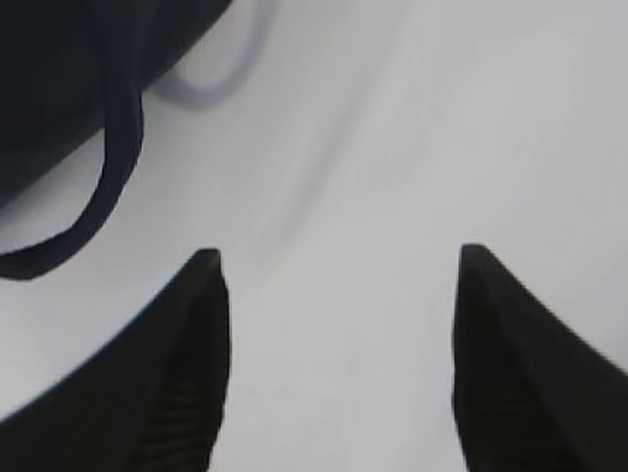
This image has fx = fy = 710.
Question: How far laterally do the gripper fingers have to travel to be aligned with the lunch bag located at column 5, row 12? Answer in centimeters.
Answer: Left 12.3 cm.

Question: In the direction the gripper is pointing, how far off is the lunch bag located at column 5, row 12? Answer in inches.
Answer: 6.9 in.

